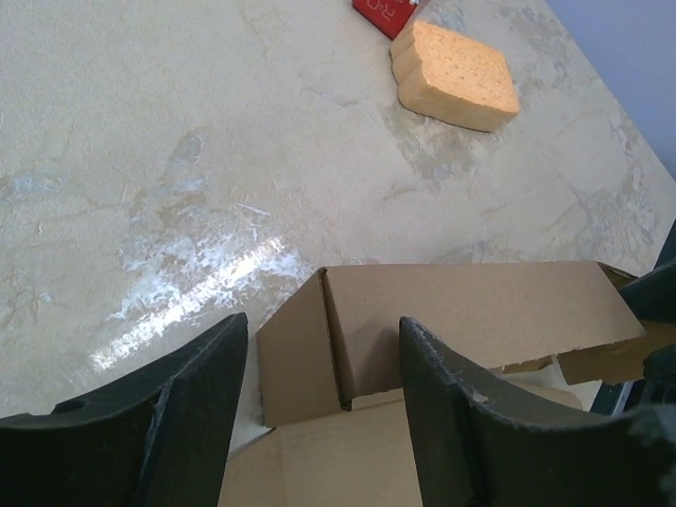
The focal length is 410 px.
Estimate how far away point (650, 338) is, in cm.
23.8
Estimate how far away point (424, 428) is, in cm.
10.3
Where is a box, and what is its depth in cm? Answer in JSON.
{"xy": [508, 316], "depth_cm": 18.2}
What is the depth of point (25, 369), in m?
0.18
